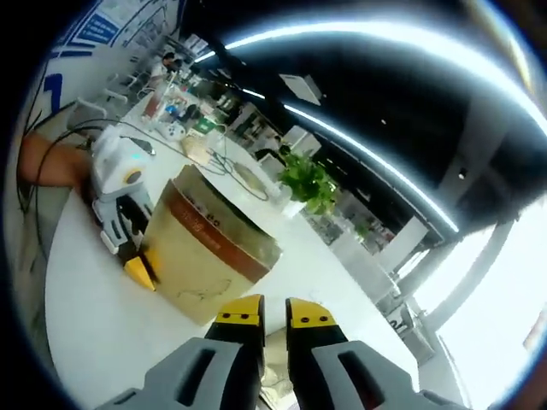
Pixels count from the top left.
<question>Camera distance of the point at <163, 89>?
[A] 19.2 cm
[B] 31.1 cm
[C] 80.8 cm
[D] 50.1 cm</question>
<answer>D</answer>
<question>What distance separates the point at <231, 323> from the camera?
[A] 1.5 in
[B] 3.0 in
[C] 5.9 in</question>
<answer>B</answer>
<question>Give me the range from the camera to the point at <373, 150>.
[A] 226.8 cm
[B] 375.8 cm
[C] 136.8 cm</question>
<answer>B</answer>
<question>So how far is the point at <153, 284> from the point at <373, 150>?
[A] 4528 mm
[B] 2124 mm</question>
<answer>A</answer>
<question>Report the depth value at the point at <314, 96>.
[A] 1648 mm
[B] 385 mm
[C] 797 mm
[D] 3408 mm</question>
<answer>D</answer>
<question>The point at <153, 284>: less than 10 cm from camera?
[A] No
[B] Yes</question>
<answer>A</answer>
